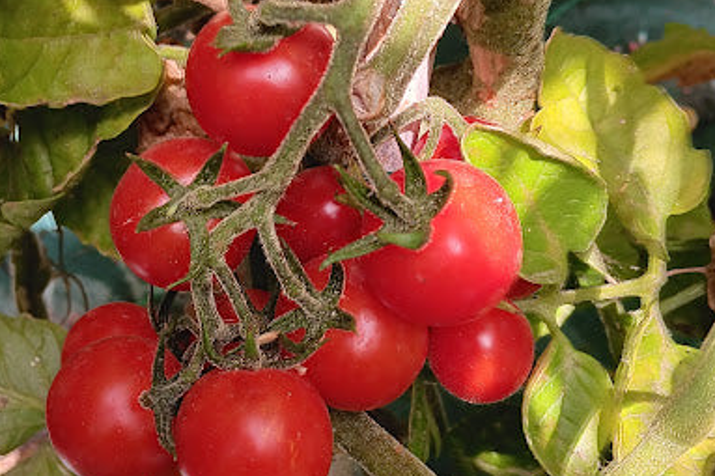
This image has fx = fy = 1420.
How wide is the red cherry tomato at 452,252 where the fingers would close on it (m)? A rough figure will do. Just about 0.03 meters.
